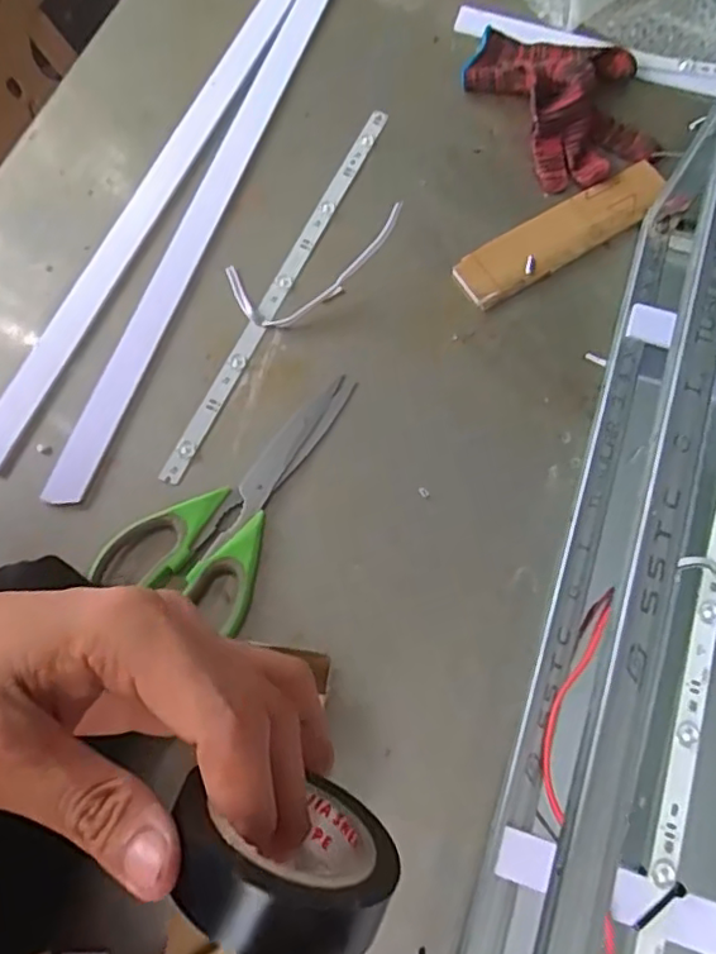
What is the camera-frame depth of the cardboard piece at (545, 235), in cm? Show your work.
Edge pixels: (462, 289), (663, 178)
Real size across the view ≈ 18.3 cm
Size in pixels = √((663 - 462)² + (289 - 178)²) = 230 px
Focal length ≈ 710 px
Distance = focal length · real size / size in pixels = 710 · 18.3 / 230 = 56.5 cm
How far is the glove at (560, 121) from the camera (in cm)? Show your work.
Edge pixels: (462, 75), (635, 75)
Real size across the view ≈ 14.7 cm
Size in pixels = 635 - 462 = 173 px
Distance = focal length · real size / size in pixels = 710 · 14.7 / 173 = 60.3 cm
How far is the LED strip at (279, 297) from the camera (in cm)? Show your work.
Edge pixels: (382, 111), (166, 482)
Real size across the view ≈ 33.5 cm
Size in pixels = √((382 - 166)² + (482 - 111)²) = 429 px
Distance = focal length · real size / size in pixels = 710 · 33.5 / 429 = 55.4 cm
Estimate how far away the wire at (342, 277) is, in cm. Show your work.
Edge pixels: (225, 275), (401, 207)
Real size across the view ≈ 14.4 cm
Size in pixels = √((401 - 225)² + (275 - 207)²) = 189 px
Distance = focal length · real size / size in pixels = 710 · 14.4 / 189 = 54.1 cm
